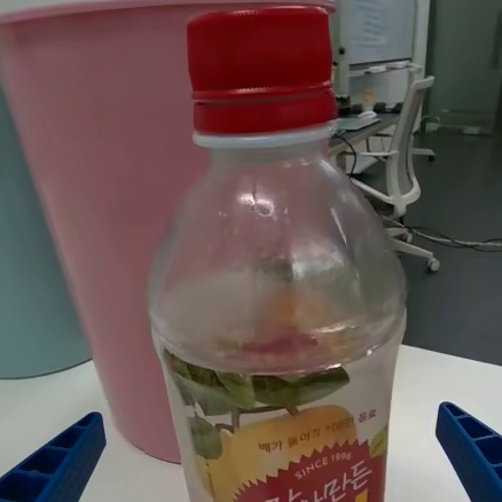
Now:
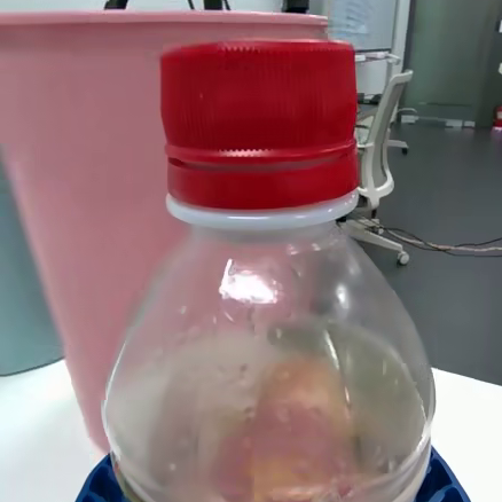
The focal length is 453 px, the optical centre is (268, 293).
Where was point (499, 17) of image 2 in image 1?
out of view
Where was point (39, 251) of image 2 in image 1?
[64, 244]
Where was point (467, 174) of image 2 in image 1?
[496, 178]
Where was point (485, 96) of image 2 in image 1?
out of view
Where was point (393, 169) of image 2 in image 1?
[420, 176]
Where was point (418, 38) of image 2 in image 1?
[439, 45]
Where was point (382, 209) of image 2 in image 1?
[409, 217]
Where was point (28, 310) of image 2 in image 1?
[58, 312]
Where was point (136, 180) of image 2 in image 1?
[151, 165]
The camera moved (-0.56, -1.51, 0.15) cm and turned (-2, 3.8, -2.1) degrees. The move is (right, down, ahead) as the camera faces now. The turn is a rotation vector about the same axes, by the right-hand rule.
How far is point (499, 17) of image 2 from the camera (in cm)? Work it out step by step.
Match in image 1: out of view, so can't triangulate
Depth: about 518.0 cm
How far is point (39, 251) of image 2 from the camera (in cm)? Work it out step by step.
Match in image 1: (64, 244)
Lens distortion: small
Without the rotation = (64, 244) rotated by (2, -3.8, 2.1) degrees = (28, 218)
Parallax in y = 218 - 251 = -33 px
Pixels from centre = 218 - 293 = -75 px
Depth = (focal length * move down - pixels from centre * move ahead) / parallax = (453 * (-1.51) - (-75) * 0.15) / (-33) = (-684.03 - (-11.25)) / (-33) = -672.78 / (-33) = 20.4 cm
